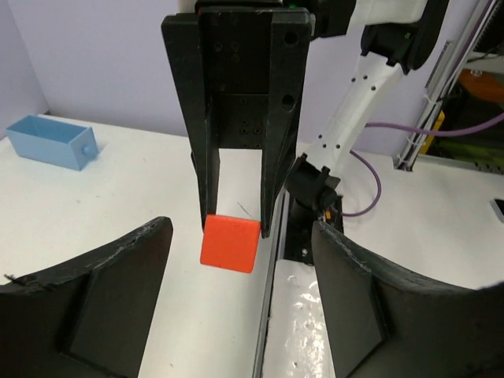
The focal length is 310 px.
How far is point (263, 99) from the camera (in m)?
0.204
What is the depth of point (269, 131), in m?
0.177
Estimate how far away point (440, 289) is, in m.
0.065
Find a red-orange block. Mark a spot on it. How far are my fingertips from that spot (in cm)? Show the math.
Where the fingertips would meet: at (239, 226), depth ≈ 14.9 cm
Red-orange block: at (230, 238), depth ≈ 16.7 cm
Forward = object depth − fingertip depth = 16.7 − 14.9 = 1.8 cm
Right of the fingertips ≈ -0.6 cm
Down from the fingertips ≈ 0.8 cm
Total distance = √(forward² + right² + down²) = √(1.8² + (-0.6)² + 0.8²) = 2.1 cm
